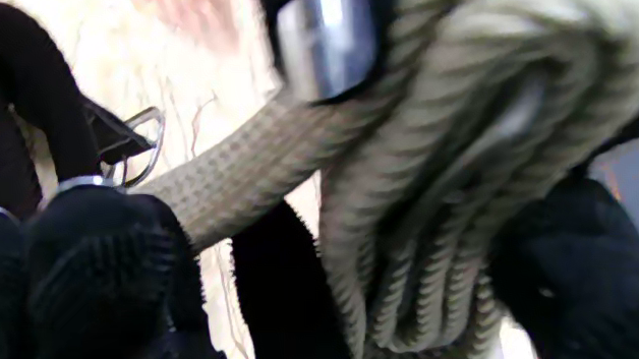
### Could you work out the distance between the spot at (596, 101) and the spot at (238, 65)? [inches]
14.6 in

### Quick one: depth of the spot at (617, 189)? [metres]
0.407 m

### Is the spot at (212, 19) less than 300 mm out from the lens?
no

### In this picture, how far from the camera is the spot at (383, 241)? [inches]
4.0 in

